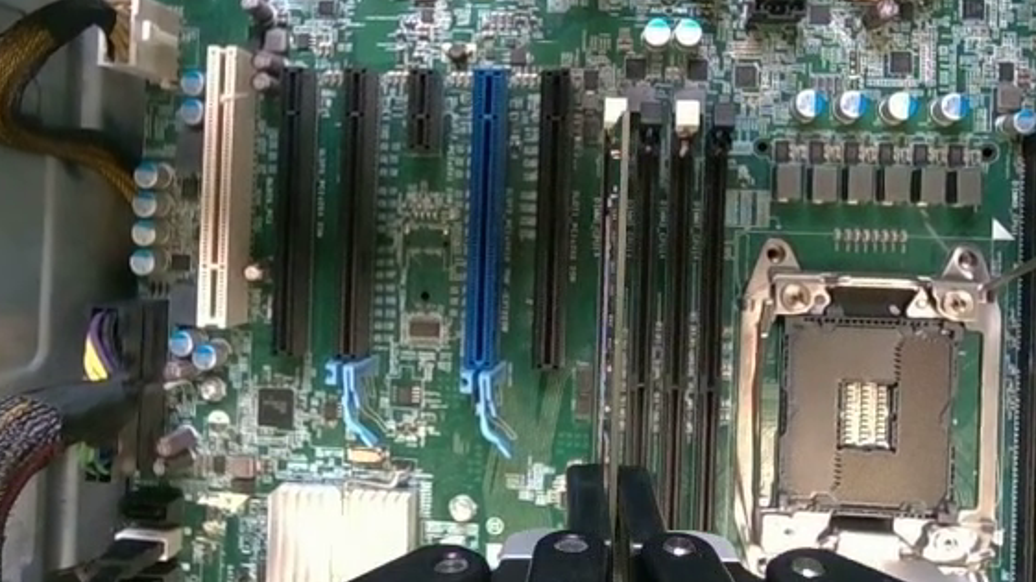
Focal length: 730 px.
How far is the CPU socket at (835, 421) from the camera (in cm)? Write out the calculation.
Actual span ≈ 7.7 cm
Edge pixels: (737, 418), (999, 428)
Apparent span = √((999 − 737)² + (428 − 418)²) = 262 px
Depth = focal length × actual span ÷ apparent span = 730 × 7.7 ÷ 262 = 21.5 cm
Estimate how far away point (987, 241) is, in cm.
21.5
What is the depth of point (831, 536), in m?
0.213
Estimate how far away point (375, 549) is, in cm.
22.1
